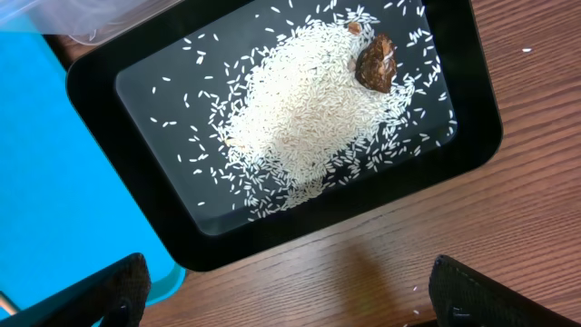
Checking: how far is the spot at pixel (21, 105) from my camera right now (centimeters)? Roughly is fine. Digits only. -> 25
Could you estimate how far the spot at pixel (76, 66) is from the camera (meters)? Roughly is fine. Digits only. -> 0.20
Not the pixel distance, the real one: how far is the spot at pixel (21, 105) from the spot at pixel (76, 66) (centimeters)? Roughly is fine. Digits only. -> 10
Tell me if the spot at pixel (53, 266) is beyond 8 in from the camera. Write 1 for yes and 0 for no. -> 1
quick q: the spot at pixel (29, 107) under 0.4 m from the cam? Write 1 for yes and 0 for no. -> 1
